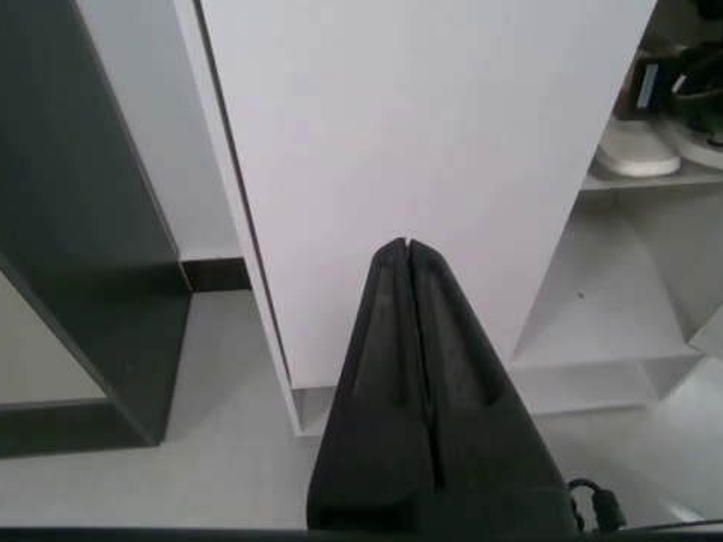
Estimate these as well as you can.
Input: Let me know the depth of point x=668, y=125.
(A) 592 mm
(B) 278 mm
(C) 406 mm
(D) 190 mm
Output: C
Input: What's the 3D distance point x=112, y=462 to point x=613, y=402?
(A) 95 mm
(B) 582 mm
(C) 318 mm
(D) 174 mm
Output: B
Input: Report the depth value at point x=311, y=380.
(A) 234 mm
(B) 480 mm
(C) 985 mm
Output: B
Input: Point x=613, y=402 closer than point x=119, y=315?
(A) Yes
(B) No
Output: B
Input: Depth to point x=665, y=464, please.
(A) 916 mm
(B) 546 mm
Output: B
